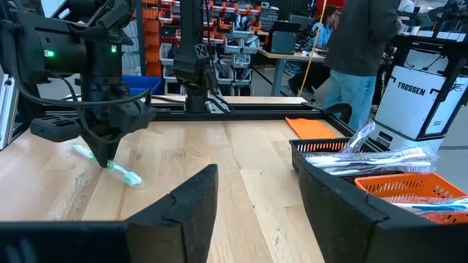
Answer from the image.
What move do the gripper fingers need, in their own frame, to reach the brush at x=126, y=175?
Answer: left 18.7 centimeters, down 14.4 centimeters, forward 23.6 centimeters
